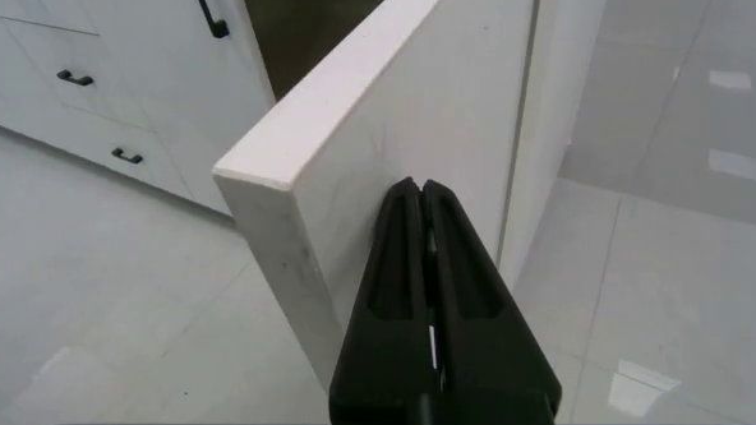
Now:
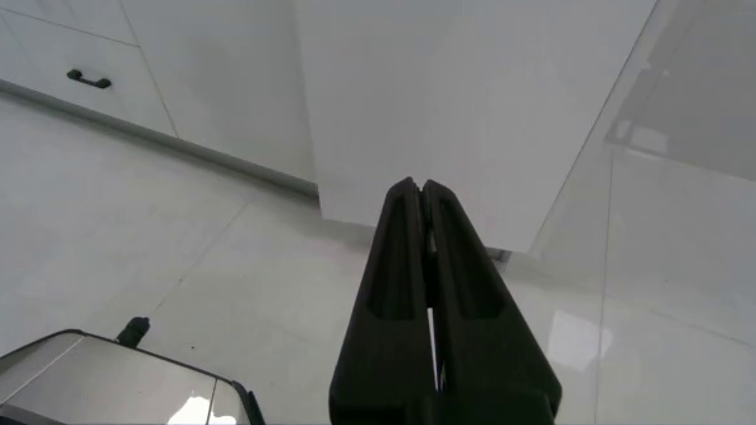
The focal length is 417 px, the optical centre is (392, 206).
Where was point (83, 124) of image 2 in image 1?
[139, 186]
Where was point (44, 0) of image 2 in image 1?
[90, 99]
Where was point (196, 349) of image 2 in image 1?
[185, 402]
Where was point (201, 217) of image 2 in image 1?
[213, 274]
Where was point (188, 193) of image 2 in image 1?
[207, 250]
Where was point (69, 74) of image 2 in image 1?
[113, 152]
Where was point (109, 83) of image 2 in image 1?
[141, 159]
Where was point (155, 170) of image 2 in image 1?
[185, 228]
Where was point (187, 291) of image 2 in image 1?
[188, 345]
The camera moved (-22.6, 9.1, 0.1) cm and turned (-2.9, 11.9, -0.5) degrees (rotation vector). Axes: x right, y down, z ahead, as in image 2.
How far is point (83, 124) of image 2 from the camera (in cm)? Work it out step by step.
Same point in image 1: (139, 186)
Lens distortion: small
With the camera's turn undone = (139, 186) rotated by (2.9, -11.9, 0.5) degrees = (0, 156)
Parallax in x = 0 - 83 = -83 px
Pixels from centre = 0 - 392 = -392 px
Depth = (focal length * move right - pixels from centre * move ahead) / parallax = (417 * (-22.6) - (-392) * 0.1) / (-83) = (-9424.2 - (-39.2)) / (-83) = -9385 / (-83) = 113.1 cm
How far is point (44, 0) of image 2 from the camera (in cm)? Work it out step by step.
Same point in image 1: (90, 99)
Lens distortion: small
With the camera's turn undone = (90, 99) rotated by (2.9, -11.9, 0.5) degrees = (-74, 47)
Parallax in x = -74 - 44 = -118 px
Pixels from centre = -74 - 392 = -466 px
Depth = (focal length * move right - pixels from centre * move ahead) / parallax = (417 * (-22.6) - (-466) * 0.1) / (-118) = (-9424.2 - (-46.6)) / (-118) = -9377.6 / (-118) = 79.5 cm
